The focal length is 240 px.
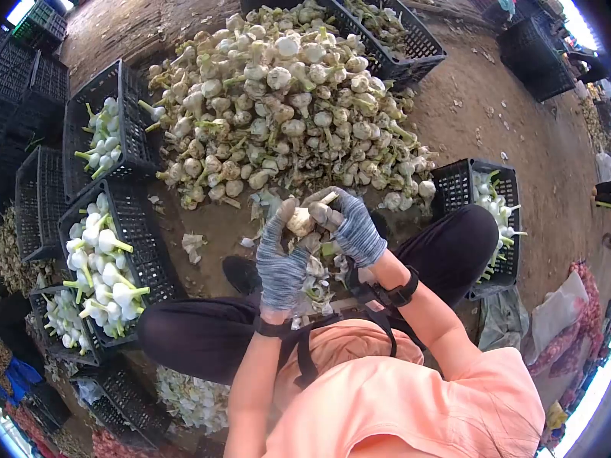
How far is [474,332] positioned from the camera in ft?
2.809

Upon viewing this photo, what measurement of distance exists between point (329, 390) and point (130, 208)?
2.348 feet

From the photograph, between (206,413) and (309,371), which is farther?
(206,413)

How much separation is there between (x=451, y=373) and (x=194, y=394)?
2.773ft

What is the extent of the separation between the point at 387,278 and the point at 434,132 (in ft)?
2.759

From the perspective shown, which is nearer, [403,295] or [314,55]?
[403,295]

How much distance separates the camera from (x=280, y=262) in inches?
12.24

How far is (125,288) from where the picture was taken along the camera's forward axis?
451 millimetres

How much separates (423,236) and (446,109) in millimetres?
804

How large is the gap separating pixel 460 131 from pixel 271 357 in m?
1.162

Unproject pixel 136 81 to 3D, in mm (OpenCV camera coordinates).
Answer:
(-630, -565, 580)

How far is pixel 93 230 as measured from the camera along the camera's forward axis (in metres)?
0.452

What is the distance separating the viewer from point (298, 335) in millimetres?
446

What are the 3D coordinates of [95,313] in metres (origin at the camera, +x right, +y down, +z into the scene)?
(-0.628, 0.254, 0.456)

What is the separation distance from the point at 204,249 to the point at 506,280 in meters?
1.187

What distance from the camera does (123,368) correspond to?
64.0cm

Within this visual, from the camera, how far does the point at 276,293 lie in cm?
31.4

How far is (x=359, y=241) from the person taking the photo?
30.1cm

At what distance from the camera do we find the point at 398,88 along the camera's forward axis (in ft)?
2.707

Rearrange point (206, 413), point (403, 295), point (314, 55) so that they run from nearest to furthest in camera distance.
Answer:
point (403, 295), point (314, 55), point (206, 413)

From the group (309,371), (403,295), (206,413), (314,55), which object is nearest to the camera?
(403,295)

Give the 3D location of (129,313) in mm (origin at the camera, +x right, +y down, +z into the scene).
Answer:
(-483, 232, 483)
